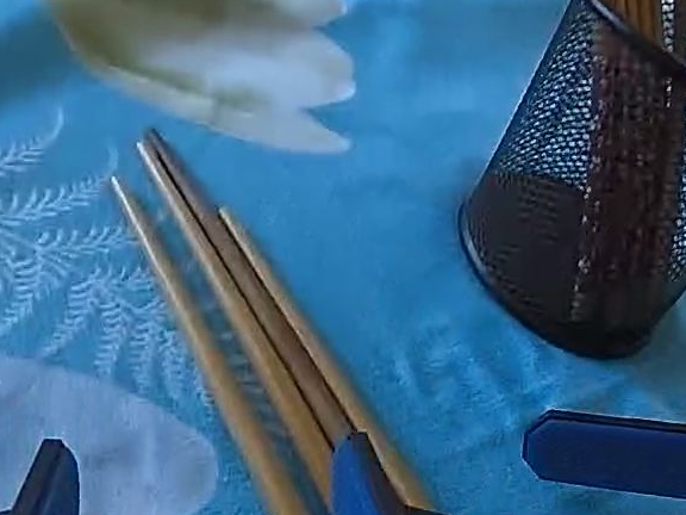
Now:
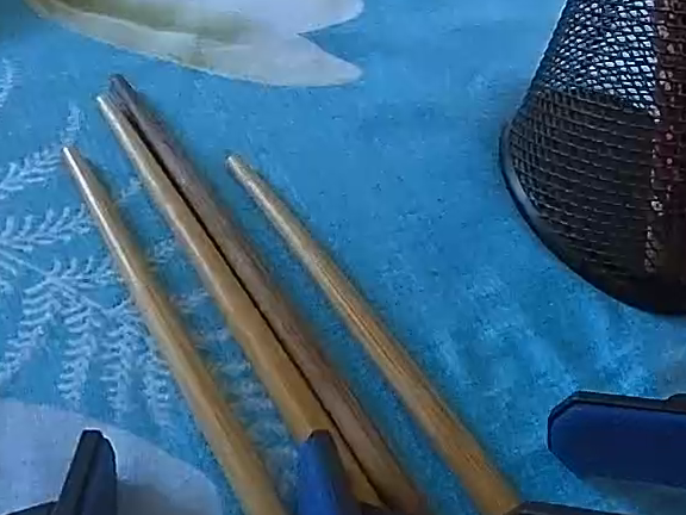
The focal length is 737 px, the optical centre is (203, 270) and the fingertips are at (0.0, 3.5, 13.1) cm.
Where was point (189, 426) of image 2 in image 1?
[196, 401]
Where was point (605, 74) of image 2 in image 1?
[552, 160]
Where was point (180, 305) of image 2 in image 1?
[200, 309]
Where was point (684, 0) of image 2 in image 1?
[617, 102]
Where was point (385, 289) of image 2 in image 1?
[354, 316]
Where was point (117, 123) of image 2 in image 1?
[150, 163]
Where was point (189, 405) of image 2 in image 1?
[198, 385]
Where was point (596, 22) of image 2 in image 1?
[545, 116]
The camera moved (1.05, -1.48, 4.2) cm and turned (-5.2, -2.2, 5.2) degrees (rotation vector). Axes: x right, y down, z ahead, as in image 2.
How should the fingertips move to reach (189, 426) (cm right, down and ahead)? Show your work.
Same point in image 1: (196, 401)
Lens distortion: small
Corrected for the turn = (196, 401) rotated by (5.2, 2.2, -5.2) degrees = (233, 332)
Parallax in y = 332 - 426 = -94 px
Pixels from centre = 332 - 270 = 62 px
Depth = (focal length · move down - pixels from centre · move ahead) / parallax = (737 · (-1.48) - 62 · 4.2) / (-94) = (-1090.76 - 260.4) / (-94) = -1351.16 / (-94) = 14.4 cm
Right of the camera = (x - centre x) · depth / focal length = (189 - 203) · 14.4 / 737 = -0.3 cm
Down from the camera = (y - centre y) · depth / focal length = (426 - 270) · 14.4 / 737 = 3.0 cm
Offset = (right, down, depth) - fingertips = (-0.3, 3.0, 14.4) - (0.0, 3.5, 13.1) = (-0.3, -0.5, 1.3) cm
Between the fingers? maybe
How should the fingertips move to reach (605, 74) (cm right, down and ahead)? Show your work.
Same point in image 1: (552, 160)
Lens distortion: too large to triangulate
Estimated depth ≈ 15.8 cm
Right of the camera ≈ 10.0 cm
Down from the camera ≈ -4.9 cm
Offset = (right, down, depth) - fingertips = (10.0, -4.9, 15.8) - (0.0, 3.5, 13.1) = (10.0, -8.4, 2.7) cm
Between the fingers? no
